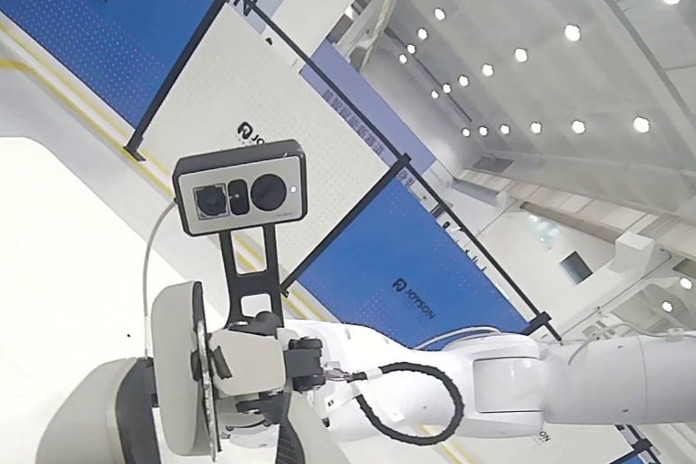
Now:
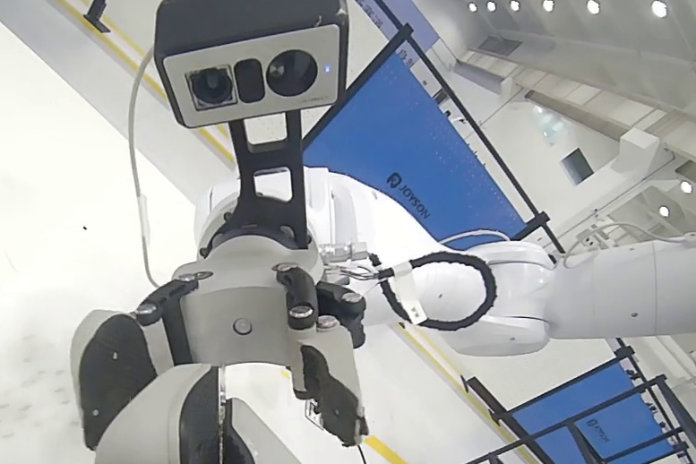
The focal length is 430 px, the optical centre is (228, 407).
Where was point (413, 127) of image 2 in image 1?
[413, 239]
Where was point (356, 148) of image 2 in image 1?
[362, 258]
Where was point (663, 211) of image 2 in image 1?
[666, 306]
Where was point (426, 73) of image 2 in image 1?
[423, 192]
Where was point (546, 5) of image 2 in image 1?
[534, 128]
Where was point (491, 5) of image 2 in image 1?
[483, 130]
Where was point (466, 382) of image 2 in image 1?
out of view
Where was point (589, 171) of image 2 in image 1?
[588, 272]
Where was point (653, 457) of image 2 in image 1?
out of view
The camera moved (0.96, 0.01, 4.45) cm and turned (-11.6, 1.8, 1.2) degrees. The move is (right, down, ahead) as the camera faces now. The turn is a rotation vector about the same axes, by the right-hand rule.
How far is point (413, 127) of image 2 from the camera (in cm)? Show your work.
In image 1: (413, 239)
Lens distortion: too large to triangulate
Estimated depth ≈ 258.6 cm
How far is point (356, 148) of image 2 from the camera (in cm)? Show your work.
In image 1: (362, 258)
Lens distortion: small
Without the rotation = (362, 258) rotated by (11.6, -1.8, -1.2) degrees = (355, 151)
Disparity in y = 151 − 148 = 3 px, too small to triangulate
Estimated depth ≈ 274.1 cm
